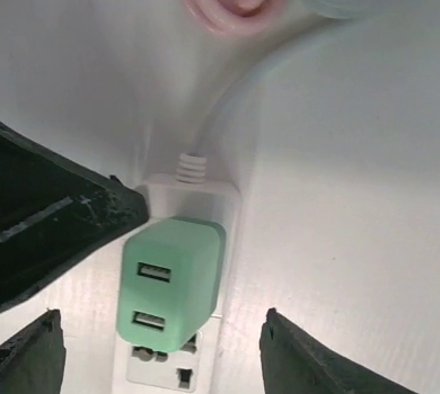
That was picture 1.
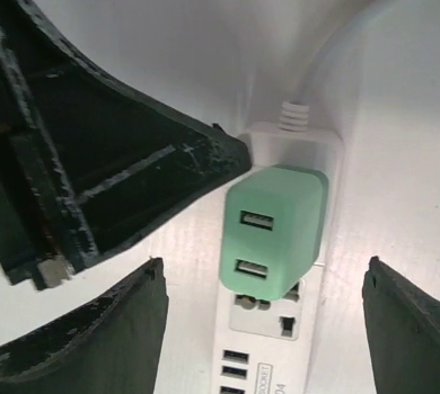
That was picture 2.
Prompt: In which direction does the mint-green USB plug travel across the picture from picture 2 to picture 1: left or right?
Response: Left.

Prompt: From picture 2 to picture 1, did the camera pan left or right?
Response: Right.

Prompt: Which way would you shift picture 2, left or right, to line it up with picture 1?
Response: Left.

